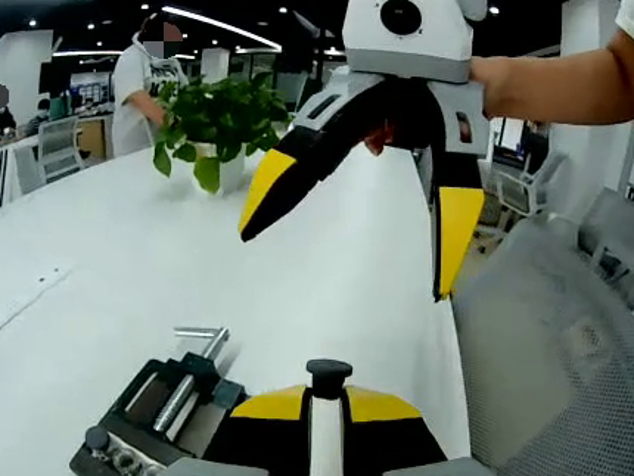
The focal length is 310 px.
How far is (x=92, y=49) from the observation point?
12.340 feet

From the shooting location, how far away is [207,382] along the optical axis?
234 mm

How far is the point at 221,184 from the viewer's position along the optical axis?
0.715 metres

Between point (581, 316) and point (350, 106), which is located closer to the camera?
point (350, 106)

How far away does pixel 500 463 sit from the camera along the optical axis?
19.3 centimetres

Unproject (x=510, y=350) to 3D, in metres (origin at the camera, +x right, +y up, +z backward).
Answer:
(0.212, -0.119, -0.277)

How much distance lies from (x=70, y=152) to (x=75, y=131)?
0.206 m

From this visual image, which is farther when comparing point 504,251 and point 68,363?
point 504,251

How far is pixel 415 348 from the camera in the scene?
0.339 metres

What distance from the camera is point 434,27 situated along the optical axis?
131 mm

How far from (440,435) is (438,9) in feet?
1.069

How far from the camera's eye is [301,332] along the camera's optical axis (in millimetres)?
350

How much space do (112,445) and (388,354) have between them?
0.950 ft

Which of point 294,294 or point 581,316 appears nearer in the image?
point 581,316

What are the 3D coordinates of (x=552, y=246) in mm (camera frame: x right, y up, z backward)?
(277, -6, -292)

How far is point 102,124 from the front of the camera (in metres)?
3.437

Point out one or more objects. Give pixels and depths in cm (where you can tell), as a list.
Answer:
- dark rubber stopper (329, 378): 11.6 cm
- mesh chair (574, 354)
- vise (154, 428): 17.7 cm

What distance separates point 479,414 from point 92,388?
0.401 metres
